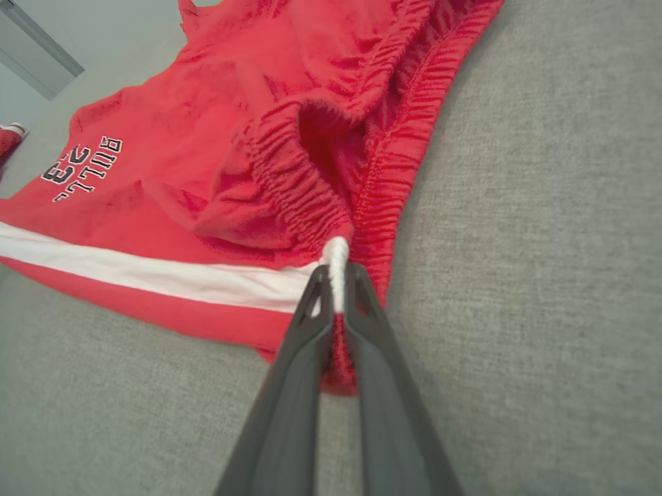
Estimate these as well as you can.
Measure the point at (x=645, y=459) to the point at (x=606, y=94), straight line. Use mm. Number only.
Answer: 109
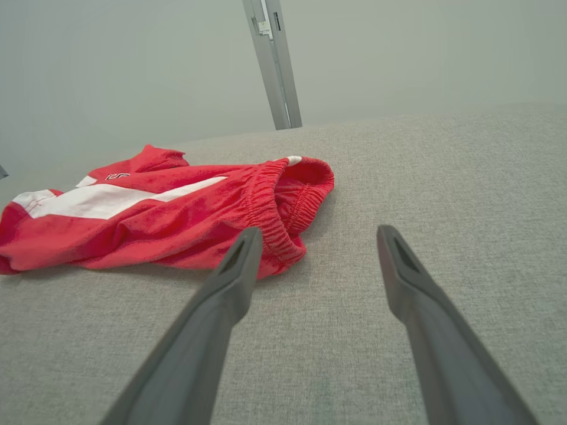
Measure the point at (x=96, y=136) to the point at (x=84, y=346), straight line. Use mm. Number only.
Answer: 843
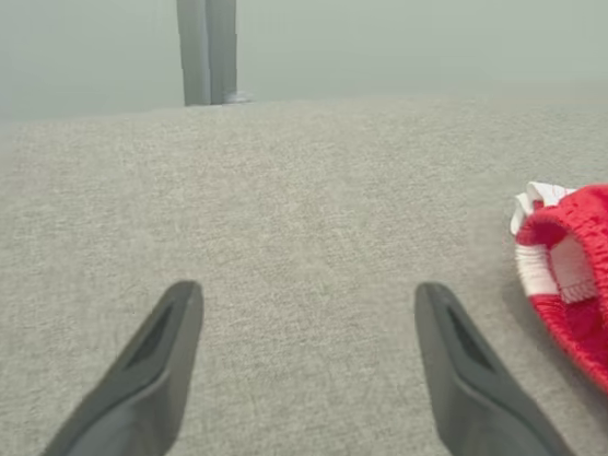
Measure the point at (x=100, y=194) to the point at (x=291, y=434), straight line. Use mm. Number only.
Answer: 160
